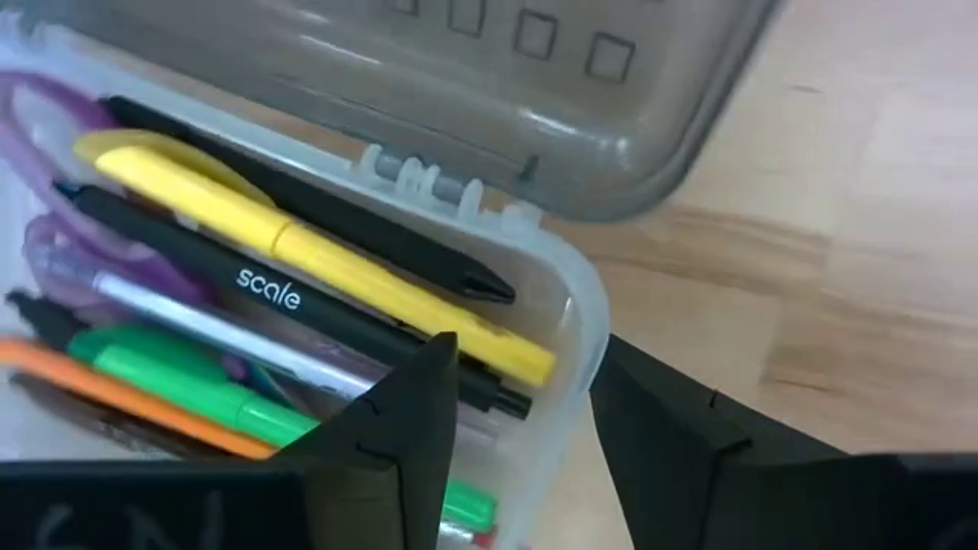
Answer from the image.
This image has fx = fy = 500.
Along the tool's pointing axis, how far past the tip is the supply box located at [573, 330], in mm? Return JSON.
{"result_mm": 16}
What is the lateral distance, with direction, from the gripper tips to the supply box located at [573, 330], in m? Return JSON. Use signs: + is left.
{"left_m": -0.011}
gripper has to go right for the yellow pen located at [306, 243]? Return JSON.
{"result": false}
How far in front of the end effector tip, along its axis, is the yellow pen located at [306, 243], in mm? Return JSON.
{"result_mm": 14}
